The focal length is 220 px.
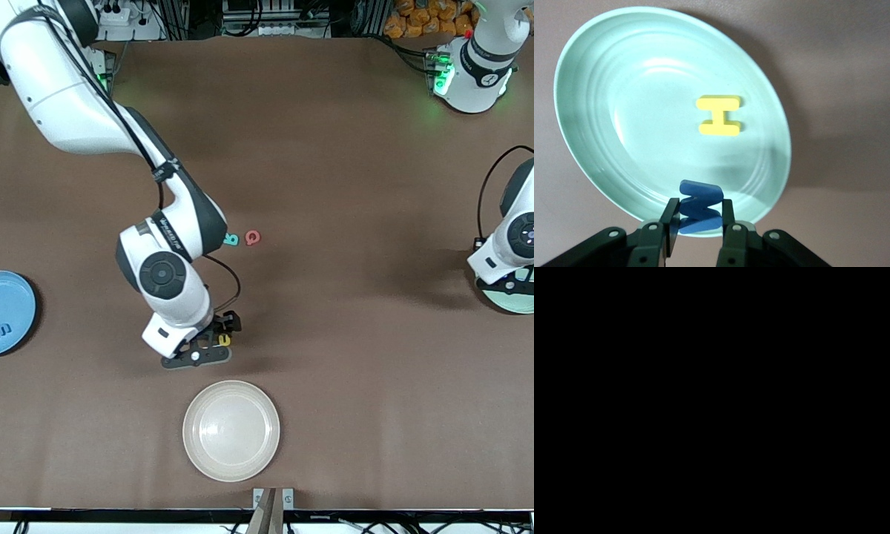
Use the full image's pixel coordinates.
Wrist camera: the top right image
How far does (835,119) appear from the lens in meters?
0.147

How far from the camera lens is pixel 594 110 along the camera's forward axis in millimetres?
201

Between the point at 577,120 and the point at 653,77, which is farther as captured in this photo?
the point at 577,120

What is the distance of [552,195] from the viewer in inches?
12.03

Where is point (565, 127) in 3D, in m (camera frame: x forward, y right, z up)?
(0.195, -0.135, 0.008)

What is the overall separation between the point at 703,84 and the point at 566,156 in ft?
0.659

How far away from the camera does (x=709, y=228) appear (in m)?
0.158

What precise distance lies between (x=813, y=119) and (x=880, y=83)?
4.3 cm

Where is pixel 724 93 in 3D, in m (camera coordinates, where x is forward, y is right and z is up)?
(0.159, 0.008, 0.031)

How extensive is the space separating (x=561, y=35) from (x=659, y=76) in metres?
0.094

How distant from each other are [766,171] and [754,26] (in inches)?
4.08

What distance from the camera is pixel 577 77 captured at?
0.583ft

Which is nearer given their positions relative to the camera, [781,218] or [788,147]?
[788,147]

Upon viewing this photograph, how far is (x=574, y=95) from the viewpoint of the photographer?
0.188 m

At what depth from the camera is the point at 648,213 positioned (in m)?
0.226

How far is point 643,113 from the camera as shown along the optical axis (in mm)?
189

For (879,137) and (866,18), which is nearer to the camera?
(866,18)
